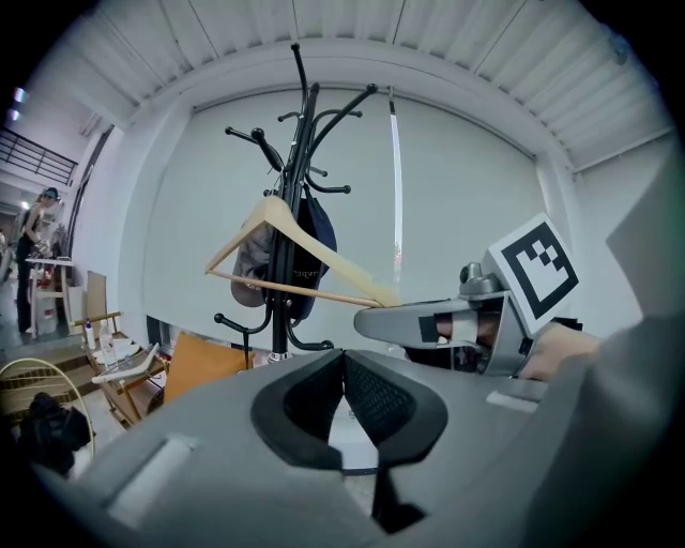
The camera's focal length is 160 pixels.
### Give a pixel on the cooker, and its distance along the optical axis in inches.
No cooker in view

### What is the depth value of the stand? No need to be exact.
12 inches

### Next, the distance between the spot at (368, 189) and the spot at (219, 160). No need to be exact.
38 inches

